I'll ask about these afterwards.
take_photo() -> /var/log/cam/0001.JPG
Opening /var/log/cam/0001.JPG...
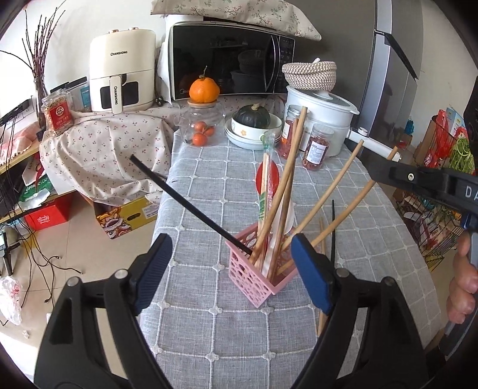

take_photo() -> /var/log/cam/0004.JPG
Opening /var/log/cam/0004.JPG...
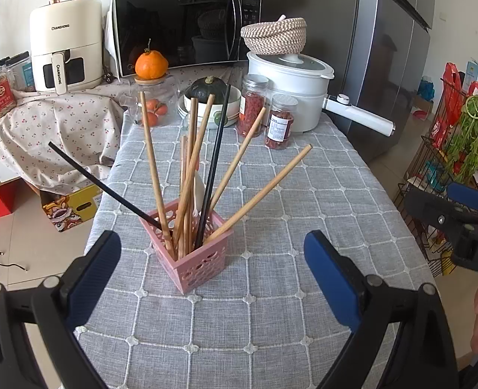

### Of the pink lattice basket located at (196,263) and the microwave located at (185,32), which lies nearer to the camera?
the pink lattice basket

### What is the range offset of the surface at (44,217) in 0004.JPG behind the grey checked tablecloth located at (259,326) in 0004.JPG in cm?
37.3cm

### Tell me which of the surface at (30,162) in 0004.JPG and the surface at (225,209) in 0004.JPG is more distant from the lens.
the surface at (30,162) in 0004.JPG

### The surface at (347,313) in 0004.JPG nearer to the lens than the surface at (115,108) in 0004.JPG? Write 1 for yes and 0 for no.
1

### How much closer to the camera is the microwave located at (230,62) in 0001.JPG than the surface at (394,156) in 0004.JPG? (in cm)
67.6cm

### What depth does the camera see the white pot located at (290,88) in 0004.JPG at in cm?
47.1cm

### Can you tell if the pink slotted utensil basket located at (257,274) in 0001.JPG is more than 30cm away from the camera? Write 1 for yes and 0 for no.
0

